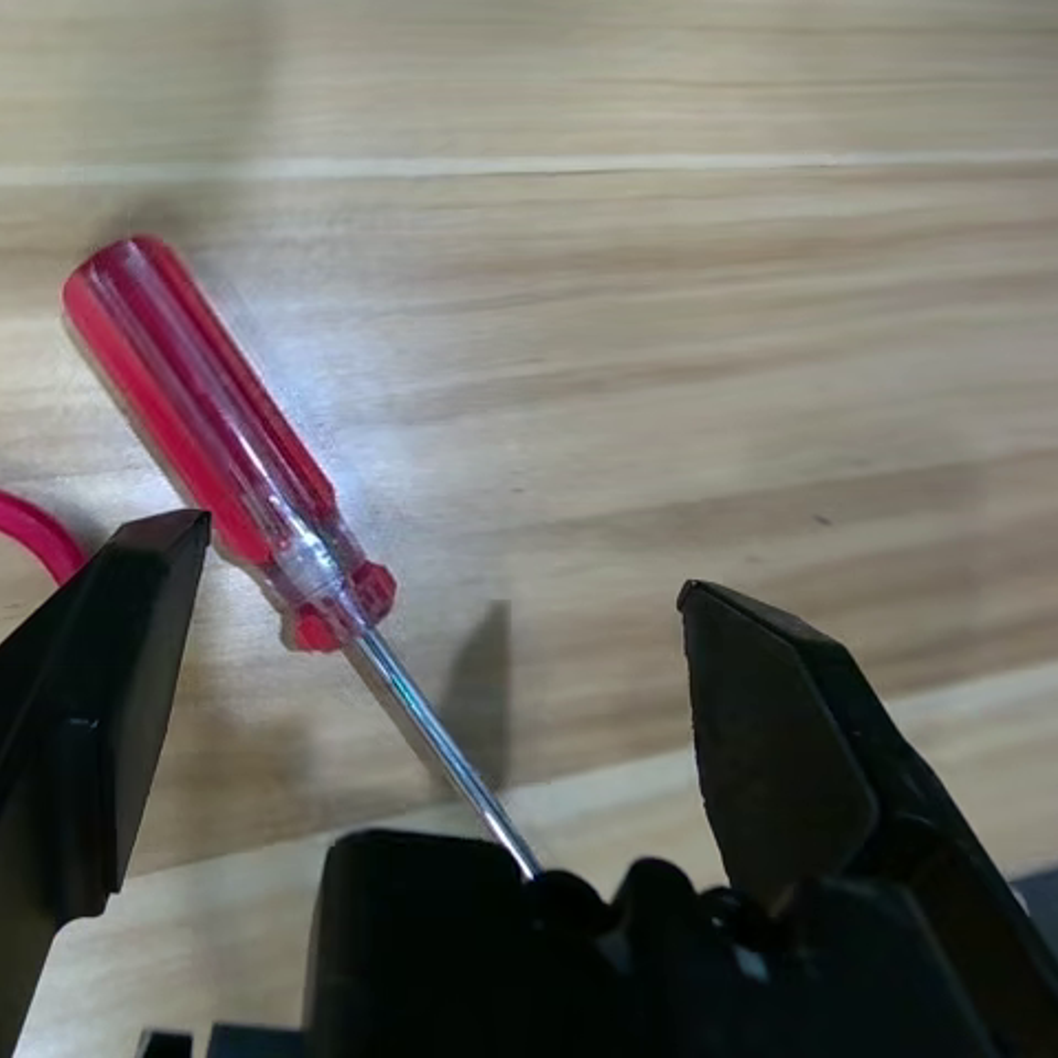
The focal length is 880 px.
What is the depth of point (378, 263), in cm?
17.7
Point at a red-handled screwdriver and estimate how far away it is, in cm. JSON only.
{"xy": [137, 309], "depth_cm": 14.9}
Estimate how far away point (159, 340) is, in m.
0.150
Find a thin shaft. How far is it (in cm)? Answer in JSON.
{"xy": [369, 644], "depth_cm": 16.2}
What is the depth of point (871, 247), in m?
0.198
